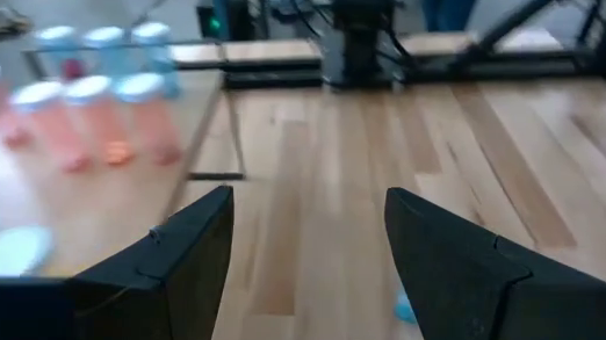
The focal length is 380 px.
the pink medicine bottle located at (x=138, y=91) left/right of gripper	left
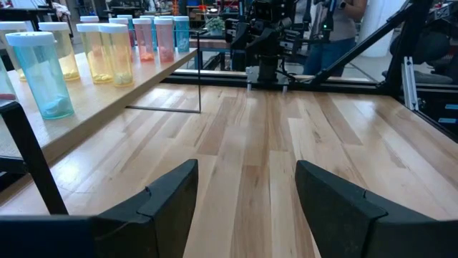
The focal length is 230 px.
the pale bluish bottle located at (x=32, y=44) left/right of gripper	left
